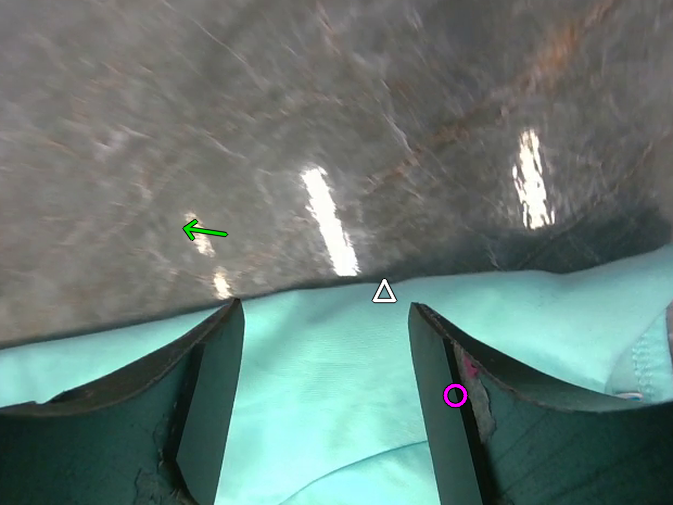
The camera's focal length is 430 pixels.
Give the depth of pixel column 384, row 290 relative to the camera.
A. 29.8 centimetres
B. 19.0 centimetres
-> B. 19.0 centimetres
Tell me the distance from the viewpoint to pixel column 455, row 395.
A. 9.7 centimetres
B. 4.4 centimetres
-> A. 9.7 centimetres
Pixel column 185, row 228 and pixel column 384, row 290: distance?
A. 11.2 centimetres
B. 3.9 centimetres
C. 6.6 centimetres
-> A. 11.2 centimetres
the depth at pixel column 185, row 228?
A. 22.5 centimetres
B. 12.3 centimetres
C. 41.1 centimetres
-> A. 22.5 centimetres
